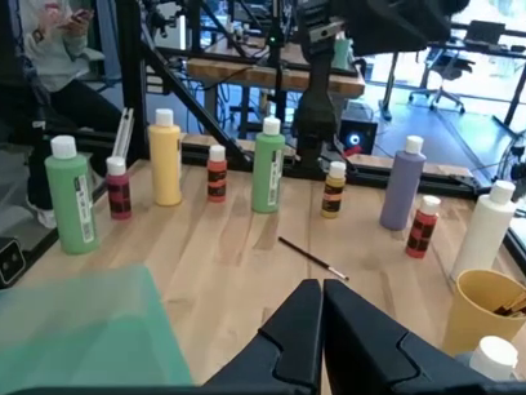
If the picture were flipped upside down, would the green bottle seen at <67, 167> be below the yellow cup seen at <489, 289>?
1) no 2) yes
Answer: 2
From the camera's spot, on which side of the white bottle seen at <494, 211> should I tell someone to look for the green bottle seen at <67, 167>, left or right?
1) left 2) right
Answer: 1
To guide a person at the camera from the lavender bottle seen at <409, 165> to the white bottle seen at <494, 211>, do I say go left or right?
1) right 2) left
Answer: 1
To stop the lavender bottle seen at <409, 165> from being pushed sideways into the yellow bottle seen at <165, 133>, which side of the lavender bottle seen at <409, 165> should a stopper go on, right or left, as the camera sees it?
1) left 2) right
Answer: 1
